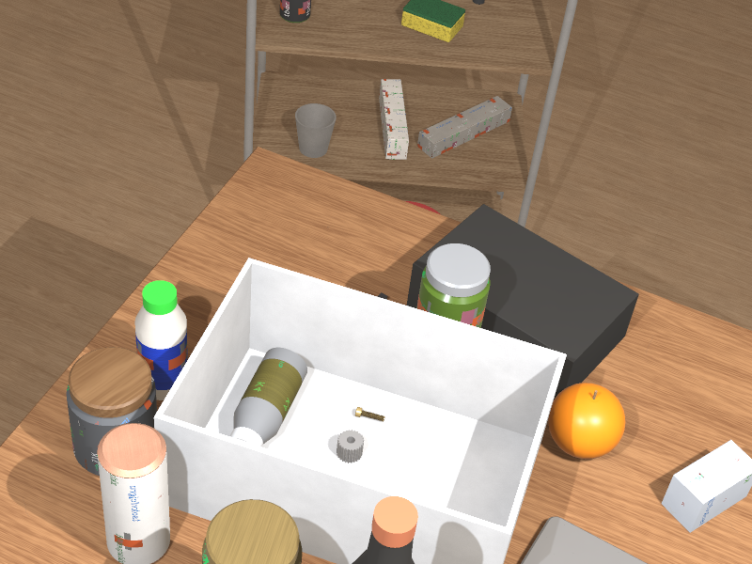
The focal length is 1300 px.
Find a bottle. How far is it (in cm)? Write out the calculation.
Pixel: (162, 335)
Endpoints: (136, 340), (186, 339)
Apparent size = sqrt((186 - 136)^2 + (340 - 339)^2) = 50 px
Real size ≈ 4.4 cm
Depth = focal length * real size / apparent size = 1300 * 4.4 / 50 = 114.4 cm
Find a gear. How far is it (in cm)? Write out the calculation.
Pixel: (350, 446)
Endpoints: (348, 462), (351, 430)
Apparent size = sqrt((351 - 348)^2 + (462 - 430)^2) = 32 px
Real size ≈ 3.0 cm
Depth = focal length * real size / apparent size = 1300 * 3.0 / 32 = 121.9 cm
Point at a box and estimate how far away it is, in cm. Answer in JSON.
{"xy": [541, 293], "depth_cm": 126.9}
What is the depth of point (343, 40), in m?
2.204
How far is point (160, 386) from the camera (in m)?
1.203
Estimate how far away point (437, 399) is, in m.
1.229
